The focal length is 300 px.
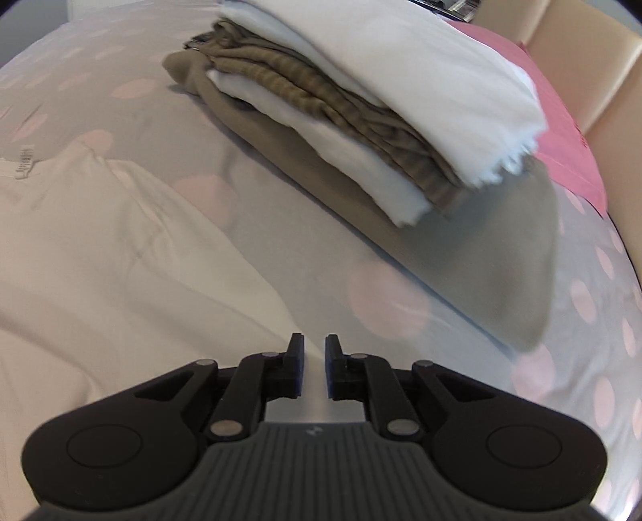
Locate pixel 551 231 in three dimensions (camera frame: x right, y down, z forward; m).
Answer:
(0.257, -0.041, 0.253)

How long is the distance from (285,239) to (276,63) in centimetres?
15.5

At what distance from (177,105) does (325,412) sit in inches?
15.44

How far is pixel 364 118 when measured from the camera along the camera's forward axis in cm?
19.5

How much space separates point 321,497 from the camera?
0.038m

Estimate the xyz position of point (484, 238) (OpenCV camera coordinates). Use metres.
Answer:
(0.146, -0.027, 0.232)

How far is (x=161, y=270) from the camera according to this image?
0.687 feet

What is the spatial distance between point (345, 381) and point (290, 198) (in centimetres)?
21.2

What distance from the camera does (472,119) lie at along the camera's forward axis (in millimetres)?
161

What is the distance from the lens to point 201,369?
0.081 meters

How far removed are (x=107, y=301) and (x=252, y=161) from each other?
0.195m

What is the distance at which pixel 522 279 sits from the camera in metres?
0.222

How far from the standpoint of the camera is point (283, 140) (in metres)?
0.259

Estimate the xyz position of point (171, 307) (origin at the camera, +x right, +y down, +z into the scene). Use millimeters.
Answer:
(-105, 28, 197)

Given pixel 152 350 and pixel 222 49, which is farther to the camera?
pixel 222 49

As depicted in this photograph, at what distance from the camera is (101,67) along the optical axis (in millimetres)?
364

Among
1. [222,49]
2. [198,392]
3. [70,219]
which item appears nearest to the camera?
[198,392]

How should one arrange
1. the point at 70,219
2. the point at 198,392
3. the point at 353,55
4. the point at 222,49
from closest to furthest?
the point at 198,392, the point at 353,55, the point at 70,219, the point at 222,49

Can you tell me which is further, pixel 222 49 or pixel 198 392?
pixel 222 49

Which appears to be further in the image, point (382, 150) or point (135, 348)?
point (382, 150)

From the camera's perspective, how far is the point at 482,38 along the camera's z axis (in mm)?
590

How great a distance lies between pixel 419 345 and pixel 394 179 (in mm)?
130

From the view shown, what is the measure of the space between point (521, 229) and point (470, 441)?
262 mm
